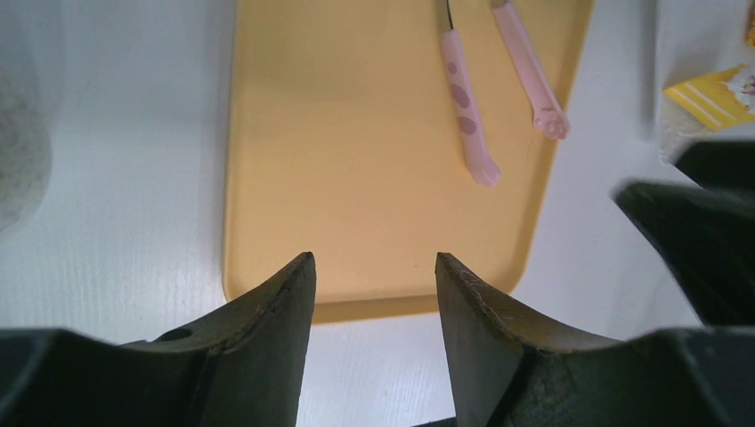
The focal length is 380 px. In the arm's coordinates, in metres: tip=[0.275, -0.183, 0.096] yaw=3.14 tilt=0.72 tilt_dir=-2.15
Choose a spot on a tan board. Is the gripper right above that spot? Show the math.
Tan board: at (354, 190)
Going straight down, the gripper lands at: (312, 206)
Gap right in the image ≈ 0.026 m
Gap up in the image ≈ 0.007 m
Image right, in the arm's axes = (cos(yaw), sin(yaw)) = (cos(3.14), sin(3.14)) = (-1.000, 0.002)
Image up, in the arm's axes = (-sin(yaw), cos(yaw)) = (-0.002, -1.000)
Move = gap right × image right + gap up × image up = 0.026 × (-1.000, 0.002) + 0.007 × (-0.002, -1.000) = (-0.026, -0.007) m
Target = tip + move = (0.275, -0.183) + (-0.026, -0.007) = (0.249, -0.190) m
Length of the move = √((-0.026)² + (-0.007)²) = 0.027 m
Lined up (within 0.02 m)? 0.027 ≥ 0.02, so no
